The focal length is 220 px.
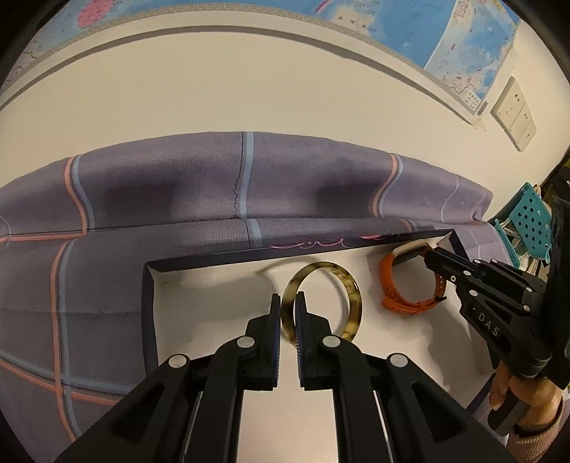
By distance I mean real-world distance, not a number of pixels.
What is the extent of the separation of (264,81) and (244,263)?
142 mm

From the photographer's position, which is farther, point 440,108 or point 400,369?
point 440,108

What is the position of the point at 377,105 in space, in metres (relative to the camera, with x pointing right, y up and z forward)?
(0.090, 0.139, 0.168)

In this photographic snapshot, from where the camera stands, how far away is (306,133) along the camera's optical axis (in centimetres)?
18.6

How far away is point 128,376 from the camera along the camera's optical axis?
93mm

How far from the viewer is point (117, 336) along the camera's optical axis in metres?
0.103

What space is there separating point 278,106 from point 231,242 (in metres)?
0.120

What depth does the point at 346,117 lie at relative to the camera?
0.178 metres

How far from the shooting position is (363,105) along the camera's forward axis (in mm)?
167

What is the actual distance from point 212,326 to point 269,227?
0.085m

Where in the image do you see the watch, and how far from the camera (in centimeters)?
(392, 285), 15.9 centimeters

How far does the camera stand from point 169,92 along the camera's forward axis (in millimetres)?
118

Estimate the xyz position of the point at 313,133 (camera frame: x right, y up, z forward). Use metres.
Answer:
(0.027, 0.108, 0.188)

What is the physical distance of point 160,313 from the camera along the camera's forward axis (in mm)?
116

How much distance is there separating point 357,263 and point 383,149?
0.480ft

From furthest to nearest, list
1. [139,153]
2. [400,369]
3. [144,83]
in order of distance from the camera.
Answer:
[139,153] → [144,83] → [400,369]

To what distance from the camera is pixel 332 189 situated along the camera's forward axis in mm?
221

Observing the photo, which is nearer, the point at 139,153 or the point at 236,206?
the point at 139,153

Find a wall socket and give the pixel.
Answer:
(513,114)

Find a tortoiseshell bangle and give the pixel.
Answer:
(351, 291)

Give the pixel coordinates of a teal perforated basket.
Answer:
(530, 213)
